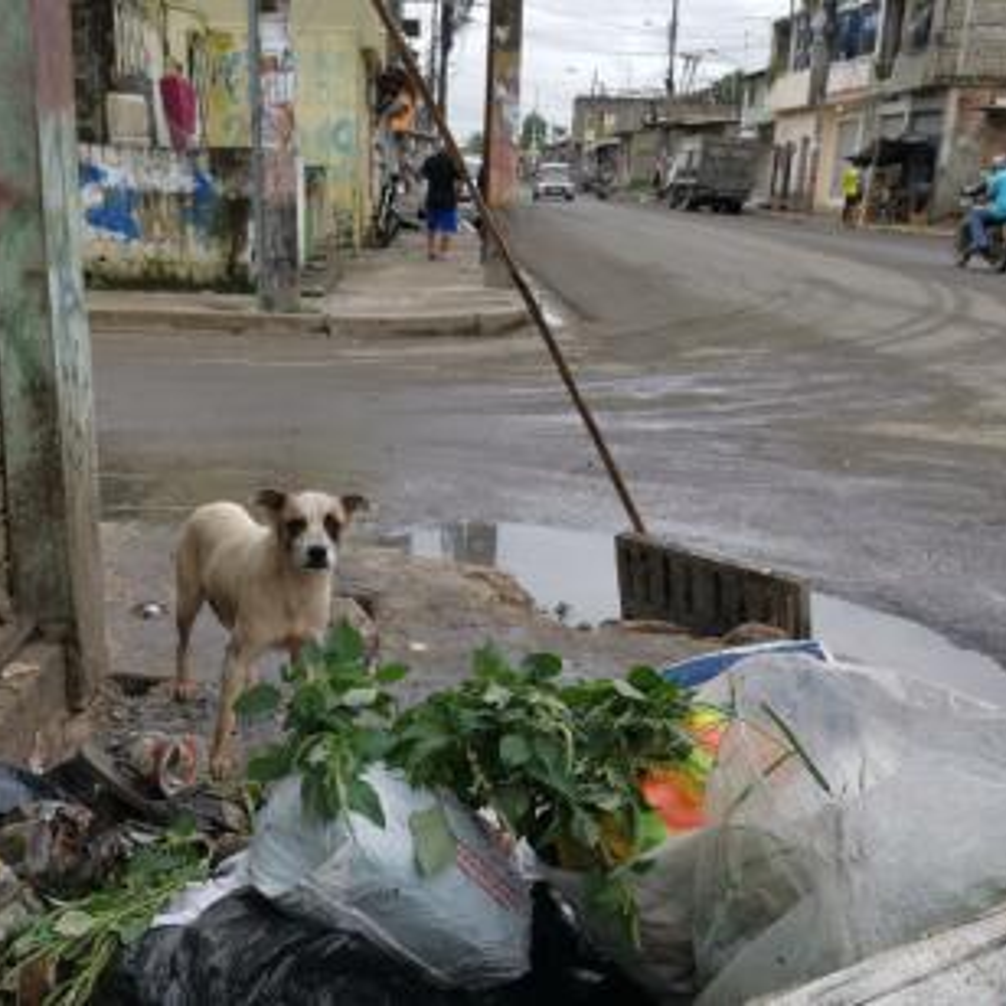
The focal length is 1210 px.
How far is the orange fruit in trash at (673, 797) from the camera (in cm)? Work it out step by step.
Edge pixels: (673, 768), (673, 834)
Actual span ≈ 12.2 cm
Apparent span = 834 − 768 = 66 px
Depth = focal length × actual span ÷ apparent span = 1210 × 12.2 ÷ 66 = 223.7 cm
